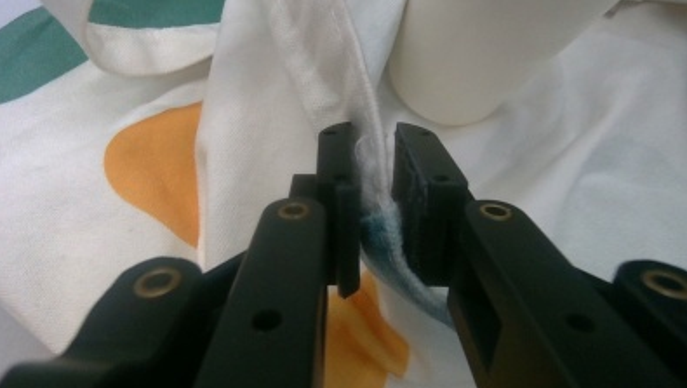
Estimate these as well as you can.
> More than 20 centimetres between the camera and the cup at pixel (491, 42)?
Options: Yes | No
No
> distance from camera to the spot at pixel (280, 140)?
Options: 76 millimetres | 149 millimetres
149 millimetres
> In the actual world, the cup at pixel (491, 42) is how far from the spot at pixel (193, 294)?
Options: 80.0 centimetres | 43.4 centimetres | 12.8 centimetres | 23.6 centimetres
12.8 centimetres
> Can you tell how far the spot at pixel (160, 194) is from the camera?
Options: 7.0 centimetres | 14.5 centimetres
14.5 centimetres
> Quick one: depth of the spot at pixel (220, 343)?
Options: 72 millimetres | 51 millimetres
51 millimetres
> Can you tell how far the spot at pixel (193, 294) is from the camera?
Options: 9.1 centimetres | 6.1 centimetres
6.1 centimetres
